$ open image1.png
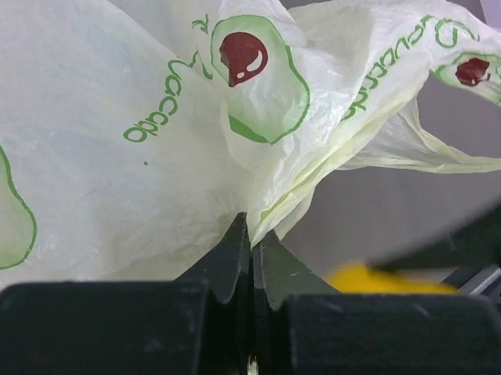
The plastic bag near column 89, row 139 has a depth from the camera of 0.226 metres.
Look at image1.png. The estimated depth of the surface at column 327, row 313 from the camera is 0.034 metres.
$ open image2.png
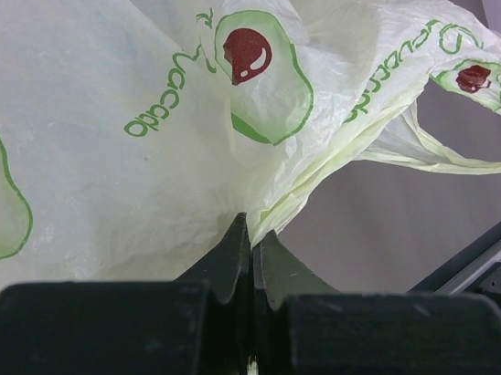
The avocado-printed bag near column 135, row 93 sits 0.248 metres from the camera.
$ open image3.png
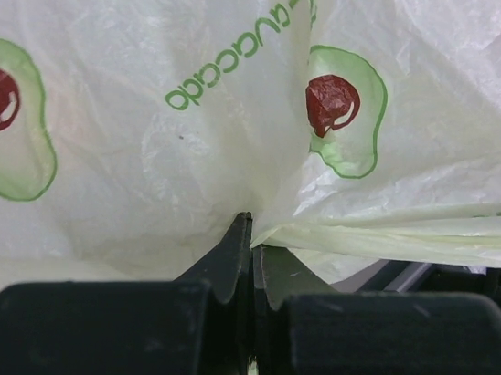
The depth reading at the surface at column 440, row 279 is 0.509 metres.
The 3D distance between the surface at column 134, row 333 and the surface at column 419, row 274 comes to 0.539 metres.
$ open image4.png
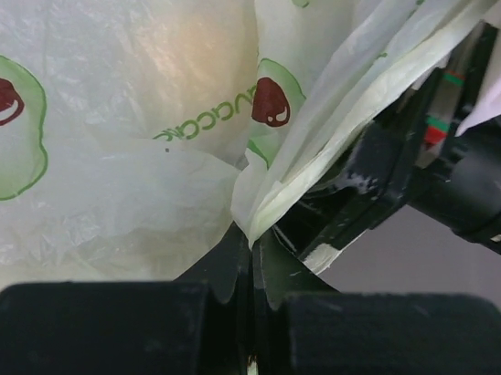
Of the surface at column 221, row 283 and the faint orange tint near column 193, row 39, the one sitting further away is the faint orange tint near column 193, row 39.
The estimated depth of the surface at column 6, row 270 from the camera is 0.194 metres.
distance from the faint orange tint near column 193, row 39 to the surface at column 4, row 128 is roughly 0.128 metres
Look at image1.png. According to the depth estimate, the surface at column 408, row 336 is 0.033 metres from the camera.
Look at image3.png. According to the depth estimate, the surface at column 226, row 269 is 0.090 metres from the camera.
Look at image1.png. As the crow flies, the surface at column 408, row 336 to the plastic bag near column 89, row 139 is 0.230 metres.
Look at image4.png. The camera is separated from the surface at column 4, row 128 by 0.202 metres.
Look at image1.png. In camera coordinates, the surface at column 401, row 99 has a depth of 0.169 metres.
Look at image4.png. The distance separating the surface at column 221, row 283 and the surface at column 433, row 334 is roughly 0.055 metres.
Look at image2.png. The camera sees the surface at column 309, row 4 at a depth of 0.196 metres.
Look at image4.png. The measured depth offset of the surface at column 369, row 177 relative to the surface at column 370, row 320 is 0.078 metres.
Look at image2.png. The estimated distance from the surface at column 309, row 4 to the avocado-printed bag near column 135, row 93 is 0.130 metres.
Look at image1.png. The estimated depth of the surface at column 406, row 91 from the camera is 0.170 metres.
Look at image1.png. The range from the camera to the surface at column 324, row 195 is 0.390 metres.
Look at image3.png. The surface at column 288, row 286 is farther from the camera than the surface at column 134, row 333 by 0.048 metres.
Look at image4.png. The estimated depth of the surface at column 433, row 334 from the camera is 0.033 metres.
